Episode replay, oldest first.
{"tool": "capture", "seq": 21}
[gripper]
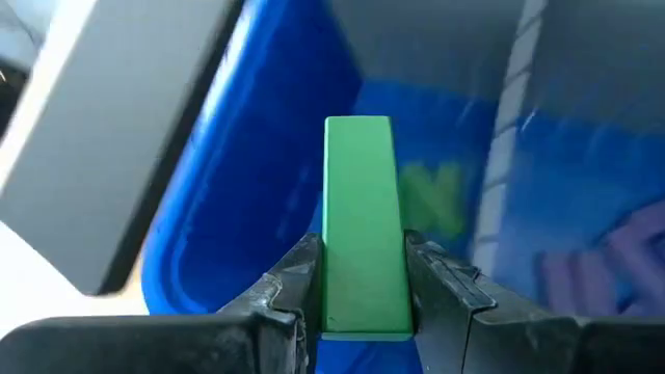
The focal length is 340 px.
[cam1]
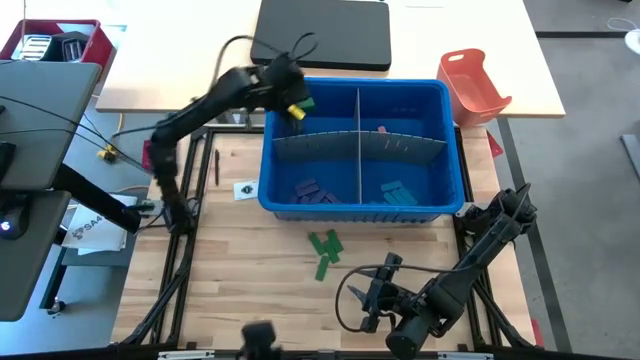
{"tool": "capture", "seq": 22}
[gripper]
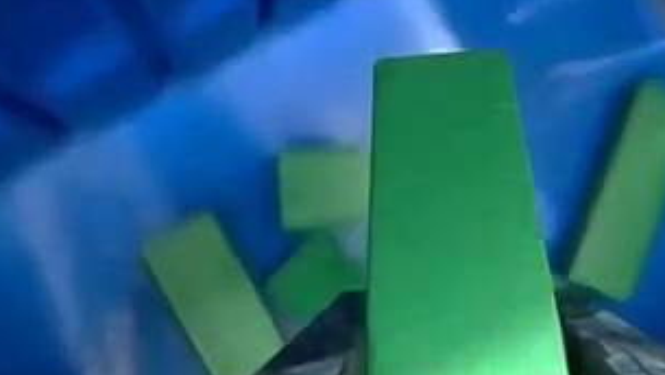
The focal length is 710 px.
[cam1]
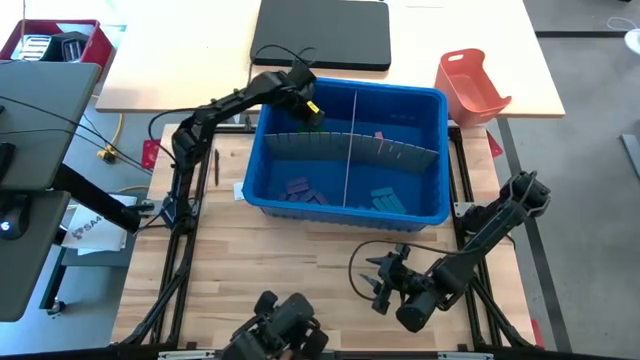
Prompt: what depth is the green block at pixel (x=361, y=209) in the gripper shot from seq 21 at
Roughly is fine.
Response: The camera is 10cm from the green block at pixel (x=361, y=209) in the gripper shot from seq 21.

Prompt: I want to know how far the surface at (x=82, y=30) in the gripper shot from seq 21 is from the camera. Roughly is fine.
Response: It's roughly 61cm from the lens.

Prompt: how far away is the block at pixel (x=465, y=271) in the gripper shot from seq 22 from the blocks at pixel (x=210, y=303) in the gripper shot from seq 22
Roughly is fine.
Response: My estimate is 14cm.

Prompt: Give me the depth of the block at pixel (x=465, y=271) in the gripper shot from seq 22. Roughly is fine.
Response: Maybe 9cm.

